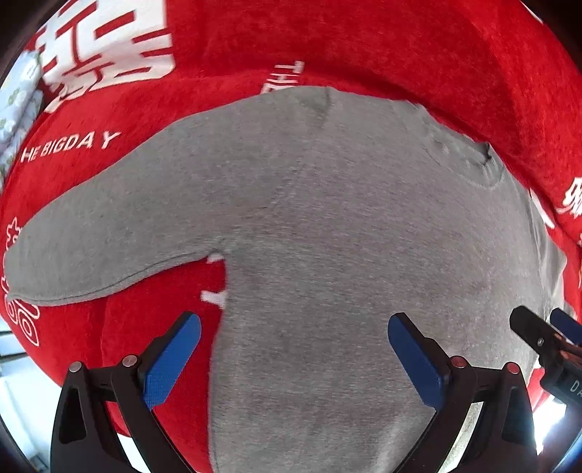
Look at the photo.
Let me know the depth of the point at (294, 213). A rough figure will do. About 155 mm
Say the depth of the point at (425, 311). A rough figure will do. About 147 mm
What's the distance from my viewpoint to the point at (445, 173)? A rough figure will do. About 180 mm
